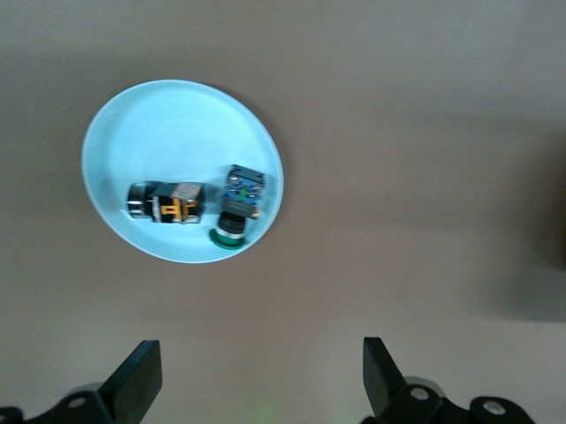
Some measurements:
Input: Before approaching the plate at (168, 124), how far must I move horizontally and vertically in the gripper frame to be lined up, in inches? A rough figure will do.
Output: The gripper should go 4 in left and 5 in up.
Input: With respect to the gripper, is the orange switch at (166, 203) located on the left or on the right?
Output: left
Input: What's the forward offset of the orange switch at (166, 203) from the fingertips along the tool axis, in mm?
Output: Approx. 156 mm.
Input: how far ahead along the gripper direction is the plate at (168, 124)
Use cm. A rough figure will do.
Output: About 16 cm, forward only.
